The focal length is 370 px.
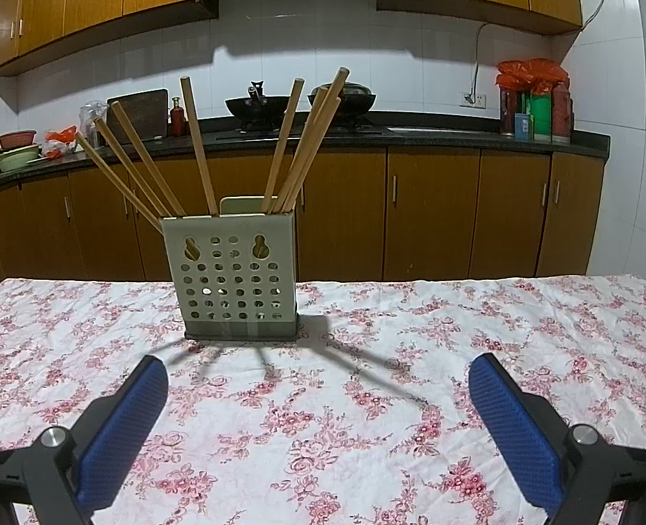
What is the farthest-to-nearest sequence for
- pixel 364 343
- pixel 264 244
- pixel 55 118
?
pixel 55 118, pixel 364 343, pixel 264 244

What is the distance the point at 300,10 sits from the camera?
1.69 meters

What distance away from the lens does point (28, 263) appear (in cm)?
155.9

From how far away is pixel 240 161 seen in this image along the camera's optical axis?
1459mm

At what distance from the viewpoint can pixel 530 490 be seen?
6.4 cm

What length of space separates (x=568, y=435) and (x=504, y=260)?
5.808ft

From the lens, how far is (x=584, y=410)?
0.26 metres

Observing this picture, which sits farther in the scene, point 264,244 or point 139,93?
point 139,93

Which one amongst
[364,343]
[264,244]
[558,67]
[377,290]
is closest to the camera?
[264,244]

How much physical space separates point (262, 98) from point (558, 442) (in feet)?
5.42

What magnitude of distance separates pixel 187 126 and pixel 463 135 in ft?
4.91

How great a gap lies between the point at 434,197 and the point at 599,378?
4.278 ft

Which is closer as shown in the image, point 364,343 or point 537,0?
point 364,343

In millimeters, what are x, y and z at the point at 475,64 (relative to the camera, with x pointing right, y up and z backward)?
(892, 1153, -1782)

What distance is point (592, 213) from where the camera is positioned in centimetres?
152.2

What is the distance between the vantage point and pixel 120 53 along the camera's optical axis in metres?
1.74

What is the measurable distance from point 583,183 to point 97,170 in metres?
2.36

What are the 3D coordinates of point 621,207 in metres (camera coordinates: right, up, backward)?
(1.456, 0.259, -1.330)

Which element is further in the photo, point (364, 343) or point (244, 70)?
point (244, 70)

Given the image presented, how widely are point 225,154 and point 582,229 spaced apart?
5.851 feet

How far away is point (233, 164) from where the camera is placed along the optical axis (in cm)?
146.3

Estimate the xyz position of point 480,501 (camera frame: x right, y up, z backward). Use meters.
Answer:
(0.110, -0.166, -0.198)

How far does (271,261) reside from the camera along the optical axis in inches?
14.03
